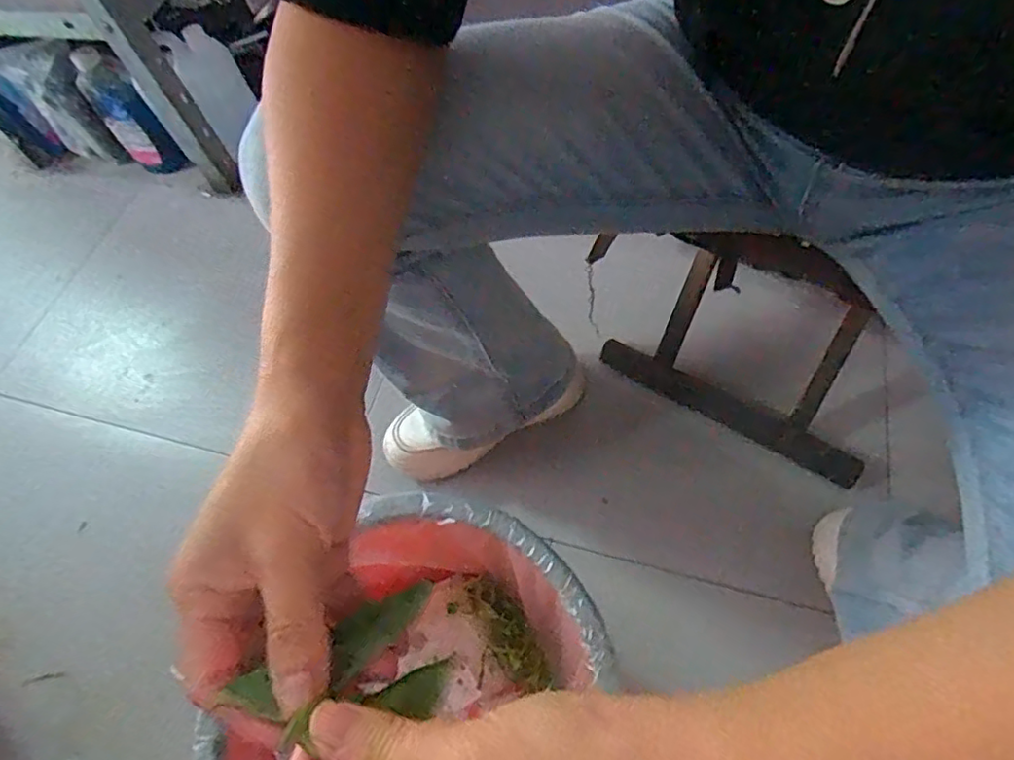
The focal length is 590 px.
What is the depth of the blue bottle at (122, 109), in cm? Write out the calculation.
Opposite edges: (77, 47), (167, 174)
True size: about 26.0 cm
Apparent size = sqrt((167 - 77)^2 + (174 - 47)^2) = 156 px
Depth = focal length * true size / apparent size = 590 * 26.0 / 156 = 98.3 cm
